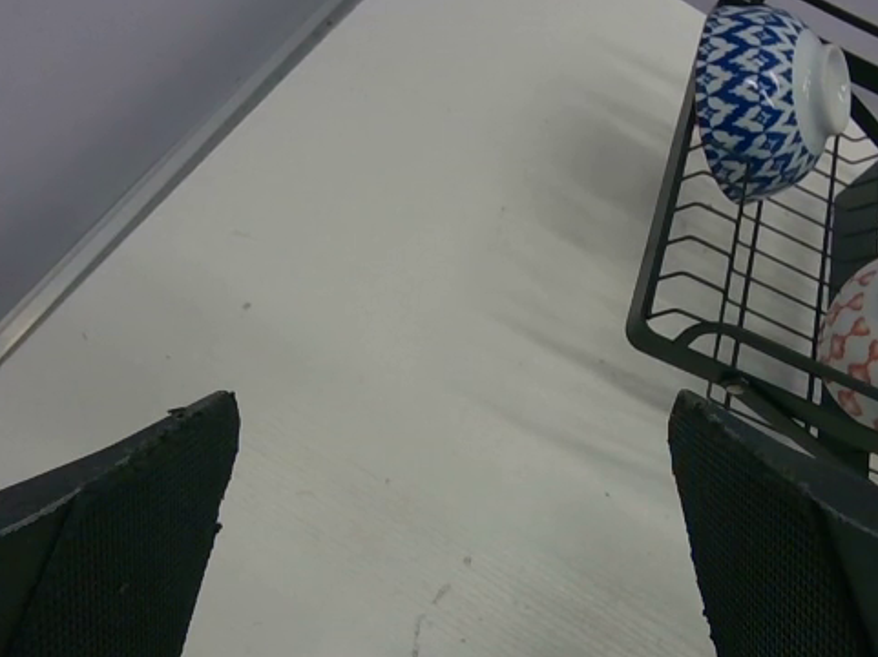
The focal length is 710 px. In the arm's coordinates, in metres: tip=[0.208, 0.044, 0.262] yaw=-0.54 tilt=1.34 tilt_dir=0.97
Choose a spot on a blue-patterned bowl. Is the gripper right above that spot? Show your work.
Blue-patterned bowl: at (771, 83)
Where the gripper would land: (340, 601)
Gap right in the picture ≈ 0.183 m
Gap up in the picture ≈ 0.236 m
Picture right, in the arm's axes = (cos(yaw), sin(yaw)) = (cos(-0.54), sin(-0.54)) = (0.858, -0.514)
Picture up, in the arm's axes = (-sin(yaw), cos(yaw)) = (0.514, 0.858)
Move = gap right · picture right + gap up · picture up = 0.183 · (0.858, -0.514) + 0.236 · (0.514, 0.858) = (0.278, 0.108) m
Target = tip + move = (0.208, 0.044) + (0.278, 0.108) = (0.486, 0.152) m
Length of the move = √(0.278² + 0.108²) = 0.298 m
Lined up (within 0.02 m)? 0.298 ≥ 0.02, so no
